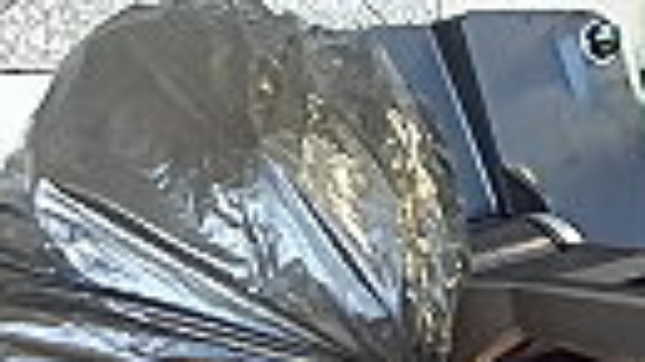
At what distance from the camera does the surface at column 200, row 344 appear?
~5.1 inches
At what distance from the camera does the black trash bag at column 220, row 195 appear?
~5.6 inches
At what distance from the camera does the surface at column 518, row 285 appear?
~10.0 inches
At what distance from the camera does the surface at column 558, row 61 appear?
~21.8 inches
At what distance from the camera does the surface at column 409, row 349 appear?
~5.3 inches
